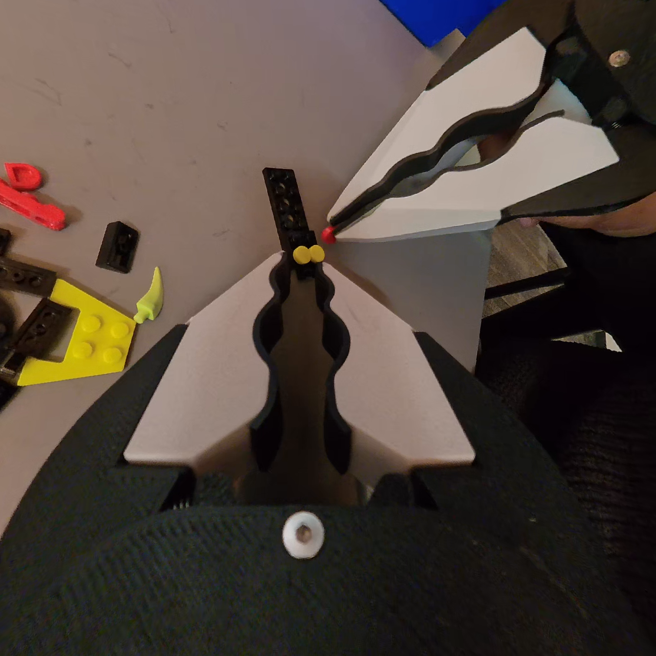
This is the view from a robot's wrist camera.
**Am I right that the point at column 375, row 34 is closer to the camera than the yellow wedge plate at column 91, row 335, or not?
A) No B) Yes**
A

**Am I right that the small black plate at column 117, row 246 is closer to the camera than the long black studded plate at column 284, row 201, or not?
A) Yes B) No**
A

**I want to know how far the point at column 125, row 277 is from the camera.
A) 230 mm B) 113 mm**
B

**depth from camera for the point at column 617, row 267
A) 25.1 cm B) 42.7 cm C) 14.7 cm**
A

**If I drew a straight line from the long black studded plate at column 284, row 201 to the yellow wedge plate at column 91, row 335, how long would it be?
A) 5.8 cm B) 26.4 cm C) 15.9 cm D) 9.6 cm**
D

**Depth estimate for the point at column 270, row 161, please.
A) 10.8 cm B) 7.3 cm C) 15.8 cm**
C

